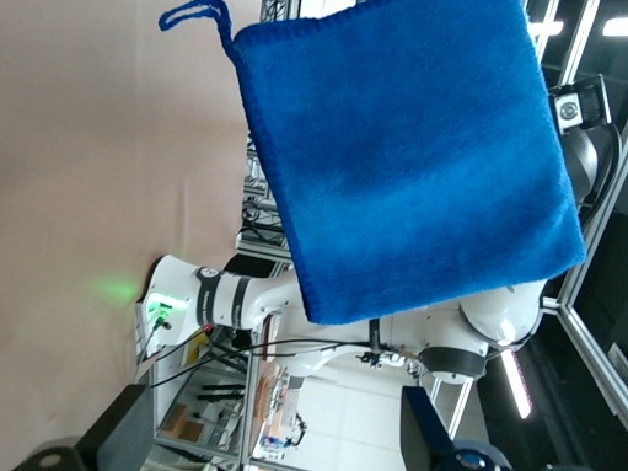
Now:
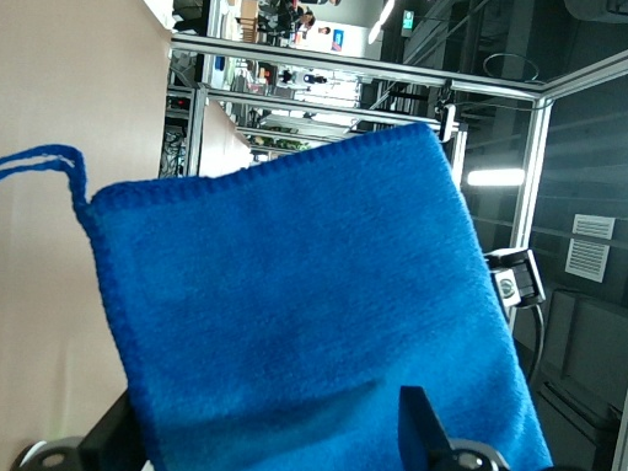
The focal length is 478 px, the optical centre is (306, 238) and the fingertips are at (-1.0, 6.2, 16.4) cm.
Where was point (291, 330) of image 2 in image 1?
[379, 134]
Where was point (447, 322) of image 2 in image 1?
[503, 132]
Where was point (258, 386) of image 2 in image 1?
[355, 173]
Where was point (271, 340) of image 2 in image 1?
[364, 142]
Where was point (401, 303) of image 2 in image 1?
[464, 115]
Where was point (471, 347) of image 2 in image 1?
[522, 154]
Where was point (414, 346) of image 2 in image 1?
[473, 149]
